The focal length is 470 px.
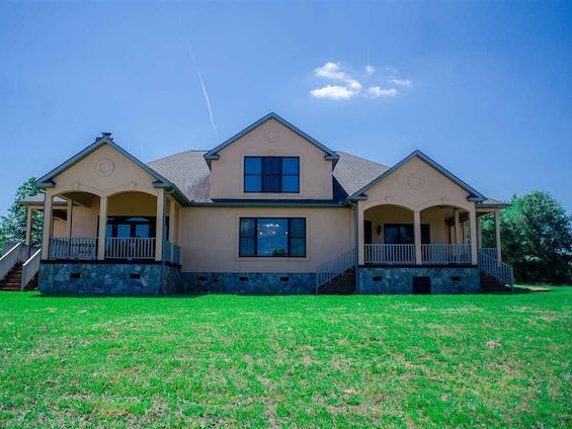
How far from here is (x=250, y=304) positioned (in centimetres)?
1281

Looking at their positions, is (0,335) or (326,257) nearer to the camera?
(0,335)

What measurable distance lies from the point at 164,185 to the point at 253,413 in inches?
510

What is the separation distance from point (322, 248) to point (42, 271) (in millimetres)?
10858

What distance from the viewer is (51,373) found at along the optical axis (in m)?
5.83

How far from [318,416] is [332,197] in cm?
1570

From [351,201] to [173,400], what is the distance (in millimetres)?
14547

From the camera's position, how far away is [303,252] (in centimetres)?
1984

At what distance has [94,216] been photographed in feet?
67.1

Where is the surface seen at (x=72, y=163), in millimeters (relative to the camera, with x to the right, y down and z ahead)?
(-8003, -1915, 17209)

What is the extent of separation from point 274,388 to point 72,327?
4642mm

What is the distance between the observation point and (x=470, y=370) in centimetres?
627

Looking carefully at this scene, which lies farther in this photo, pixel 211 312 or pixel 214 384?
pixel 211 312

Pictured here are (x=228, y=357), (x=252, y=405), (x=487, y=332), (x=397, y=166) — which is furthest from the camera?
(x=397, y=166)

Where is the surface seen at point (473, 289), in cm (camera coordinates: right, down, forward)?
(727, 293, 1830)

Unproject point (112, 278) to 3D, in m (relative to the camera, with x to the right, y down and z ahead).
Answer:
(-6.18, 2.30, 16.45)

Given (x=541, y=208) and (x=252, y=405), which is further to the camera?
(x=541, y=208)

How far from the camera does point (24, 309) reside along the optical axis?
11.0 m

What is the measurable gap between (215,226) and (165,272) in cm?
358

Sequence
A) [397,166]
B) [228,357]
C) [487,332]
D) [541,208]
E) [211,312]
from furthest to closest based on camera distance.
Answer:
1. [541,208]
2. [397,166]
3. [211,312]
4. [487,332]
5. [228,357]

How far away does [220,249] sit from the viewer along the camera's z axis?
19.7m

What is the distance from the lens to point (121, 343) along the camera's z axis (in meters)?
7.16

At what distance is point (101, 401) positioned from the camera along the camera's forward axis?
16.7 feet
